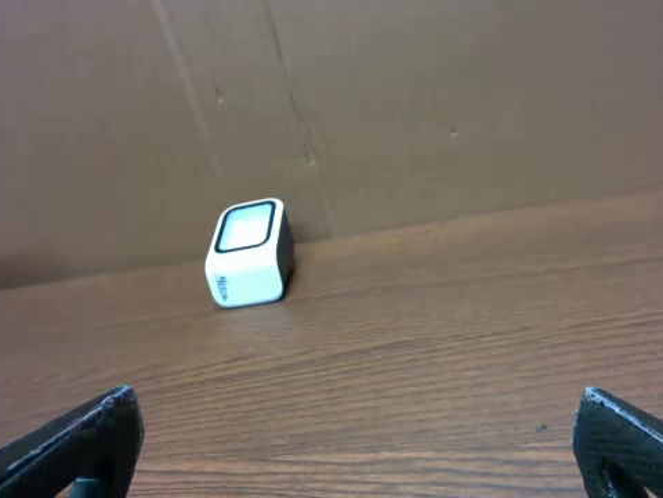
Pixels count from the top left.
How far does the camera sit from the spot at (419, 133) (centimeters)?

57.9cm.

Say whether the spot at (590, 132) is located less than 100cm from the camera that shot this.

Yes.

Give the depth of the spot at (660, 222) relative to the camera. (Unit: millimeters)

469mm.

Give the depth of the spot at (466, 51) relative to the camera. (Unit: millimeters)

525mm.

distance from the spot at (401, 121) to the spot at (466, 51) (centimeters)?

11.2cm.

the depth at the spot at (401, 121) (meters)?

0.576m.

